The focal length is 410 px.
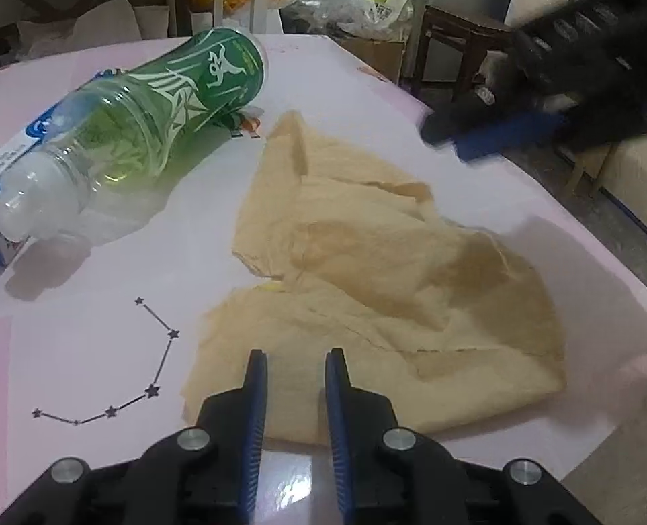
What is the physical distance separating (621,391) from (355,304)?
142 mm

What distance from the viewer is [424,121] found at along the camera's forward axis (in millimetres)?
173

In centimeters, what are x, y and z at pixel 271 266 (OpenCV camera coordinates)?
(-2.4, 0.2, 18.8)

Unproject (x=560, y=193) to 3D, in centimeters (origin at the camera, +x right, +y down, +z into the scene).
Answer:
(84.0, -24.0, 127.0)

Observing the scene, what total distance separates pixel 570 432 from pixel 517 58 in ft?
0.479

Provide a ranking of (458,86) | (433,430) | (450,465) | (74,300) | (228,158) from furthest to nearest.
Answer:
1. (458,86)
2. (228,158)
3. (74,300)
4. (433,430)
5. (450,465)

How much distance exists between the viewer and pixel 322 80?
39.1 centimetres

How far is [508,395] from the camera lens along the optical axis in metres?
0.140

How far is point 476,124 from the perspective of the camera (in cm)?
15.6

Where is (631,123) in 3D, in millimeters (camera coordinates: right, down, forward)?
(159, -70, 158)

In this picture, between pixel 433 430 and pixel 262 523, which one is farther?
pixel 433 430

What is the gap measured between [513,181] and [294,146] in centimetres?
16.7

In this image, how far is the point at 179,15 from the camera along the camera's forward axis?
1335mm

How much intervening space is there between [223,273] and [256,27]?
77.1 cm

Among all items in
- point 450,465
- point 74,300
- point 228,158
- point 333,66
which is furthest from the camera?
point 333,66

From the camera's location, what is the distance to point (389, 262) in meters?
0.181

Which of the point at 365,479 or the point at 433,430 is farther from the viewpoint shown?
the point at 433,430

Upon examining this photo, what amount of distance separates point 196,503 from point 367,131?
0.293m

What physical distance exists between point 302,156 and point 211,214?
0.234 feet

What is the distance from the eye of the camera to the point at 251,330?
0.159 m

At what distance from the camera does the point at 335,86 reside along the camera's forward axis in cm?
38.1

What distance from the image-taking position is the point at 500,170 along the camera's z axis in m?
0.297

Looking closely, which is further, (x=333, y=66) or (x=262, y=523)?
(x=333, y=66)
